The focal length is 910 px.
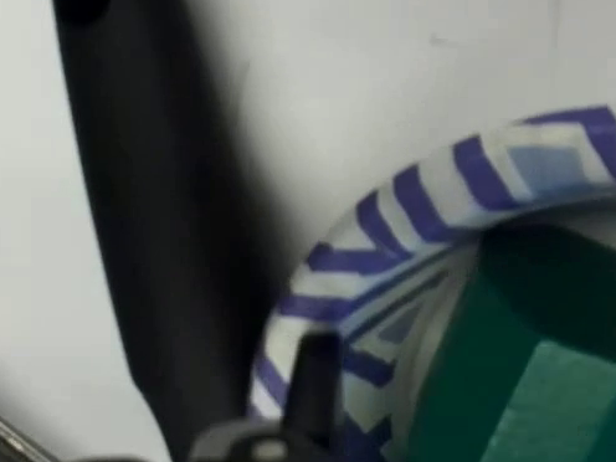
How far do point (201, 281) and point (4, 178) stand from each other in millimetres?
73

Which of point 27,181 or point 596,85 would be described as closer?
point 596,85

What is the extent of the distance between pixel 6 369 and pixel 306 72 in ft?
0.398

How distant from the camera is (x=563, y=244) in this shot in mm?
156

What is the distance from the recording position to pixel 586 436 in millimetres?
142

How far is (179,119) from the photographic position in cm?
17.4

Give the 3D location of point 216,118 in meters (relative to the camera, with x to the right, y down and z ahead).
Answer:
(-0.017, -0.021, 0.178)

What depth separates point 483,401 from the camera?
0.483 ft

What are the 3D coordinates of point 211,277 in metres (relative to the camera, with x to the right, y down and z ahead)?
(-0.018, 0.009, 0.175)

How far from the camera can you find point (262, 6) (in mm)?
183

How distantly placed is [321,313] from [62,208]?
0.297 ft

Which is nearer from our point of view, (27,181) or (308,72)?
(308,72)

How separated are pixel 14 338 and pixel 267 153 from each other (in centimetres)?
9.3

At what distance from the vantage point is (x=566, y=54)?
0.164 meters

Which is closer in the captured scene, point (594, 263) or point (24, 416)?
point (594, 263)

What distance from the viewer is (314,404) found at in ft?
0.444

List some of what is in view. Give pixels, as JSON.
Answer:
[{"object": "purple-striped white bowl", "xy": [482, 175]}]

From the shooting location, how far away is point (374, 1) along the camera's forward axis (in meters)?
0.174
